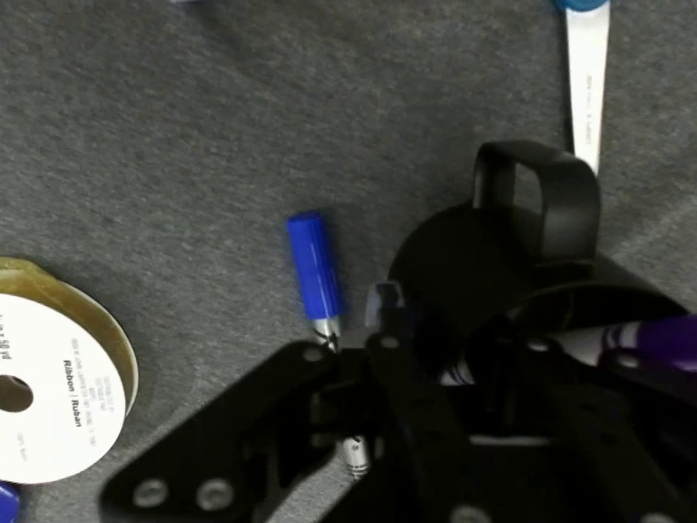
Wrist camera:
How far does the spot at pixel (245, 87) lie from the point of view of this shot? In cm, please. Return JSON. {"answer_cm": 22.0}
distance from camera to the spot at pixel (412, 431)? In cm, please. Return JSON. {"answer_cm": 8.9}
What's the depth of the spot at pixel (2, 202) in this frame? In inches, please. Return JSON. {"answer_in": 9.0}
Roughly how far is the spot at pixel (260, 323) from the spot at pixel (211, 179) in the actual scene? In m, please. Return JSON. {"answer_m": 0.073}
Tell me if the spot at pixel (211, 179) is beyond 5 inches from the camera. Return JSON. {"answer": true}
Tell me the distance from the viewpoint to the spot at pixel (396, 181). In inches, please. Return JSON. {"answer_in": 9.4}
